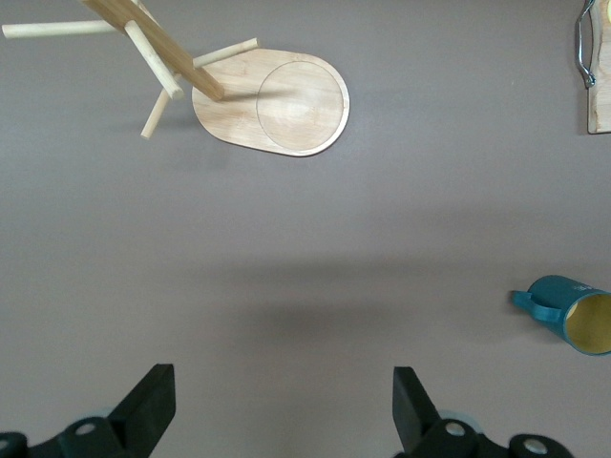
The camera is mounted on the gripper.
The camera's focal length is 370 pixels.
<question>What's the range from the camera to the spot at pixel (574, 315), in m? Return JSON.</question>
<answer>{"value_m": 0.537}</answer>
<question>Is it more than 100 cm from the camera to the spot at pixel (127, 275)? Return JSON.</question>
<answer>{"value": false}</answer>
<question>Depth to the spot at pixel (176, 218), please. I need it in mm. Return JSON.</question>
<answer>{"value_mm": 547}</answer>
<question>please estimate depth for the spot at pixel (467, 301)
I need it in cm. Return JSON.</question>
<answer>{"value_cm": 54.3}</answer>
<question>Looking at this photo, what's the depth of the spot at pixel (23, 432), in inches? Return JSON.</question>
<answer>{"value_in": 23.9}</answer>
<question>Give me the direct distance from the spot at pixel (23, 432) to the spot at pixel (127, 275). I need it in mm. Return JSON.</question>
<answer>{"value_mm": 330}</answer>
